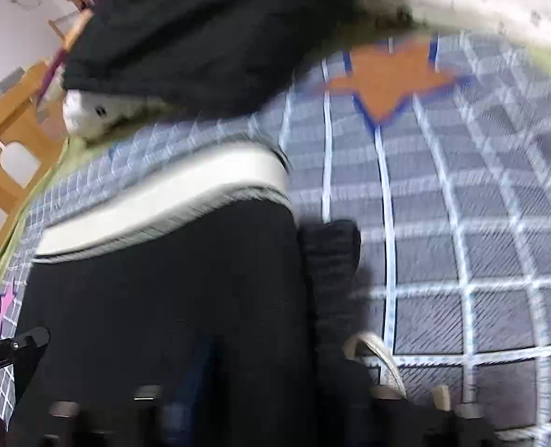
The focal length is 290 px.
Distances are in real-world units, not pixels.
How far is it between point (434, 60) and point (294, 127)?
6.67 inches

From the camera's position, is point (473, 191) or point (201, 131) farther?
point (201, 131)

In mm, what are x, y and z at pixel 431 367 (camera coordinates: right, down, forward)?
(74, 64, 108)

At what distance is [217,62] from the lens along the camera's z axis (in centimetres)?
28.8

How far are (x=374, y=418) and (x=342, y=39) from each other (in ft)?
1.490

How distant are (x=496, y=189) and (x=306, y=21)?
0.875 feet

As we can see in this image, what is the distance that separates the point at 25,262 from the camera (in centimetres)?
42.9

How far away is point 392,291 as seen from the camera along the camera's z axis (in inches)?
5.52

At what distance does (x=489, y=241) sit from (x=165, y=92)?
368mm

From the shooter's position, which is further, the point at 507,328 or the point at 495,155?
the point at 495,155

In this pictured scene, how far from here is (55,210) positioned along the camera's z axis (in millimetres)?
476

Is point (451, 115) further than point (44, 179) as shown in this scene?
No

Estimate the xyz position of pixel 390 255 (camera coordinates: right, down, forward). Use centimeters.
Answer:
(6.5, 1.7, 15.3)

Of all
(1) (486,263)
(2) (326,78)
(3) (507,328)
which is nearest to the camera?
(3) (507,328)

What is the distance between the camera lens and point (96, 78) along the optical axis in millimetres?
371

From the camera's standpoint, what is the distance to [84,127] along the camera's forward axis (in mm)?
538

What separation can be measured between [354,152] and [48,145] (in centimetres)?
116.9

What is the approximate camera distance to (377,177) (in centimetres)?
19.1

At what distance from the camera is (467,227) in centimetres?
14.1

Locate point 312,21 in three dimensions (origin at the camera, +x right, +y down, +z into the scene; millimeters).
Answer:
(45, -242, 279)

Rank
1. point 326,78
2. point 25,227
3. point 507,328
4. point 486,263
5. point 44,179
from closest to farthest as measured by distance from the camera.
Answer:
point 507,328
point 486,263
point 326,78
point 25,227
point 44,179

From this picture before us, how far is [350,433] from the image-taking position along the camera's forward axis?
0.183ft

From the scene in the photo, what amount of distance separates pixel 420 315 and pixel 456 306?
2.0 centimetres
